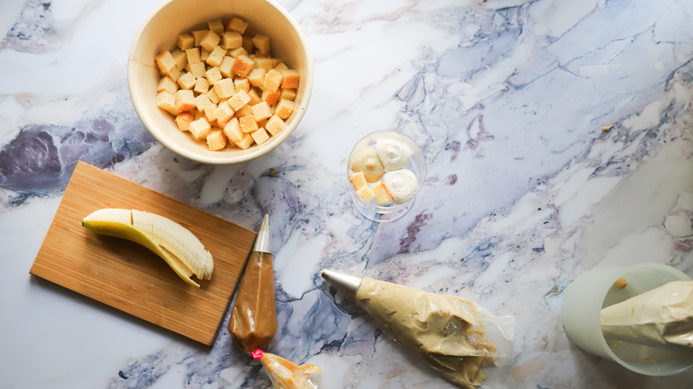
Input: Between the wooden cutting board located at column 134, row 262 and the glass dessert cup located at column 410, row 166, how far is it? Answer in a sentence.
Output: The estimated distance from the wooden cutting board located at column 134, row 262 to the glass dessert cup located at column 410, row 166 is 34.5 cm.
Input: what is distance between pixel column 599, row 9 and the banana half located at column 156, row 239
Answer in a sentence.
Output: Between pixel column 599, row 9 and the banana half located at column 156, row 239, the distance is 60.3 cm.
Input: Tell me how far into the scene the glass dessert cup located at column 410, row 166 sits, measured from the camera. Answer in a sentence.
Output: The distance between the camera and the glass dessert cup located at column 410, row 166 comes out to 80.4 cm.
